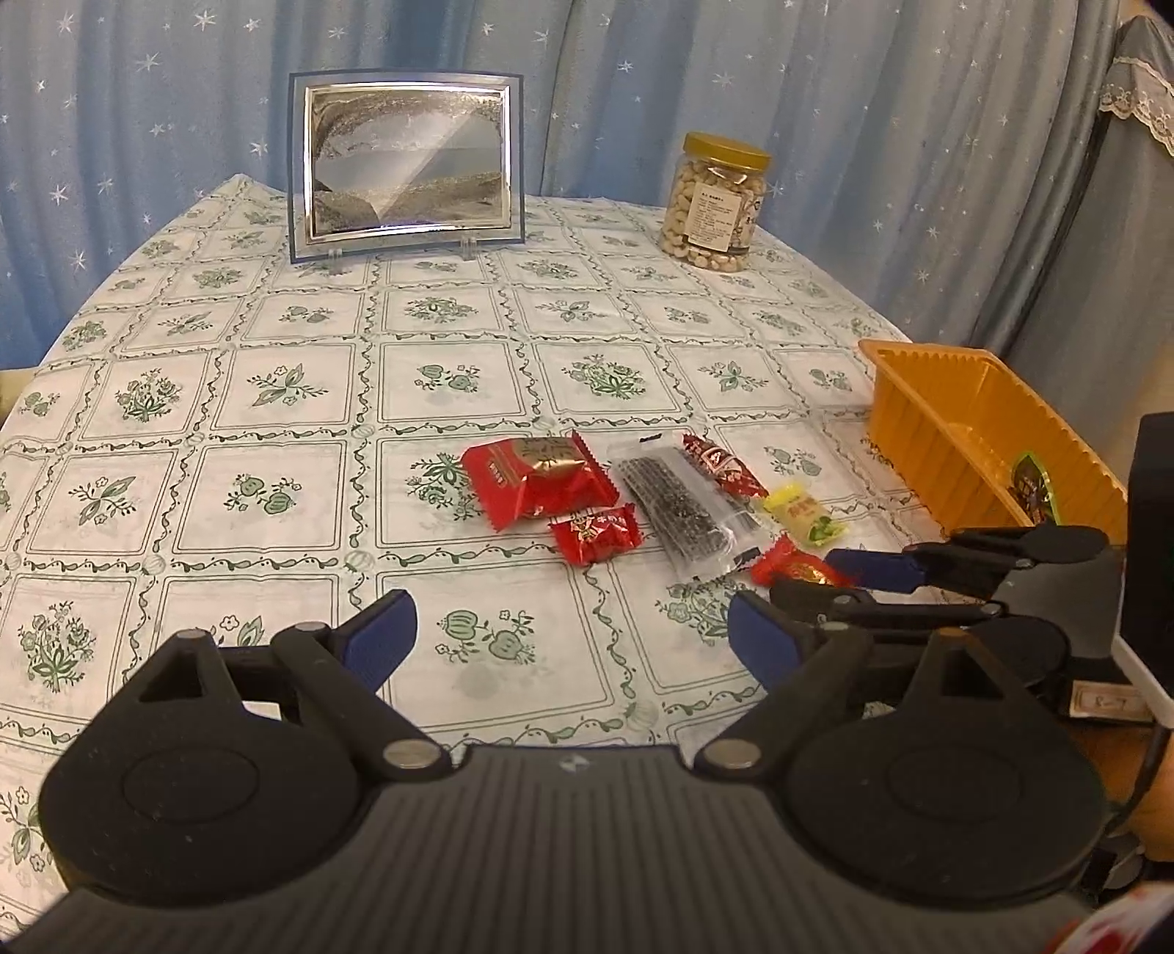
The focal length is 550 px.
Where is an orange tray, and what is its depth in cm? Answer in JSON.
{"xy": [963, 445], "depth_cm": 26.2}
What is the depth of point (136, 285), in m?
0.36
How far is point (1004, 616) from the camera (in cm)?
13.9
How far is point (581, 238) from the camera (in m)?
0.56
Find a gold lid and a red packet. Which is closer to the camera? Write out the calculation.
Gold lid: pixel (735, 153), depth ≈ 47.6 cm
Red packet: pixel (519, 478), depth ≈ 24.0 cm
Compare the depths: 24.0 < 47.6
Closer to the camera: red packet
